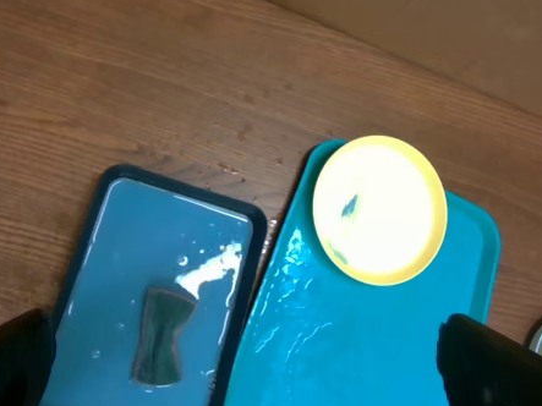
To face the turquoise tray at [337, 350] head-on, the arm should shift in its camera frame down.
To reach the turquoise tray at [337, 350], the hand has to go right.
